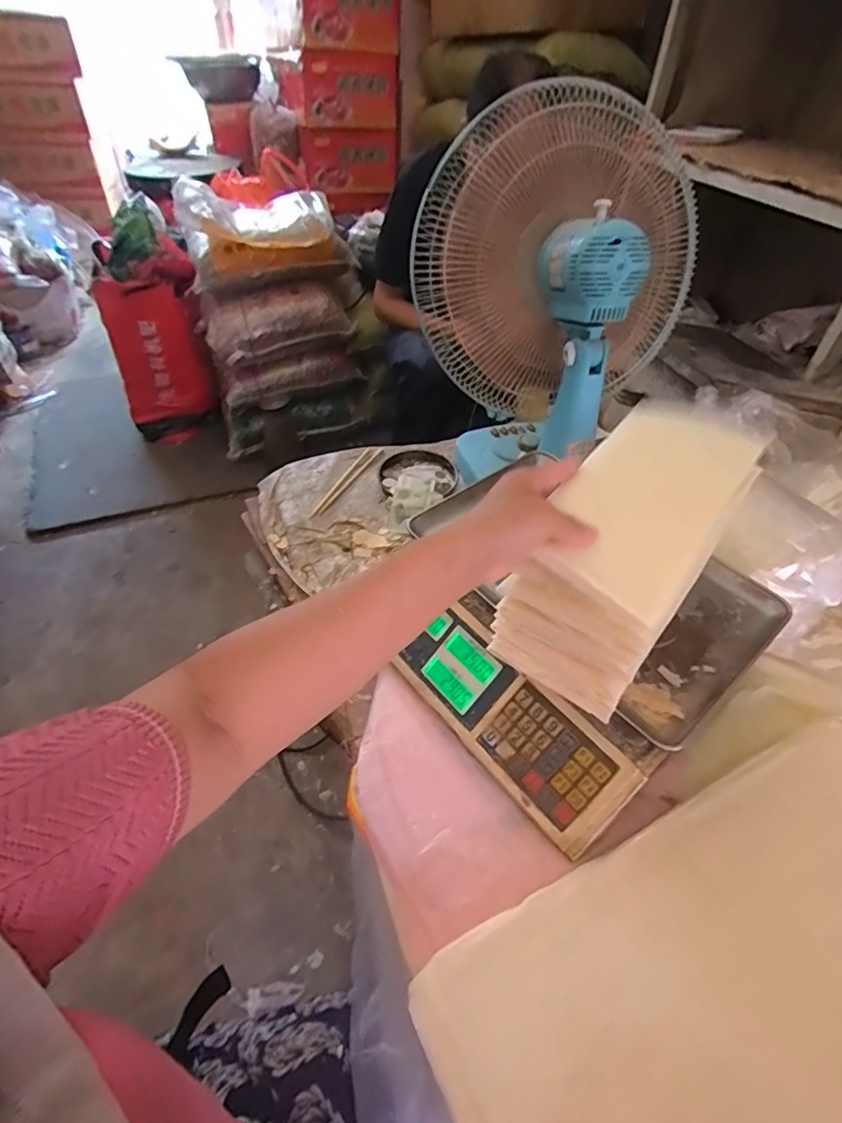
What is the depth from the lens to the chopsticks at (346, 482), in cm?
90.8
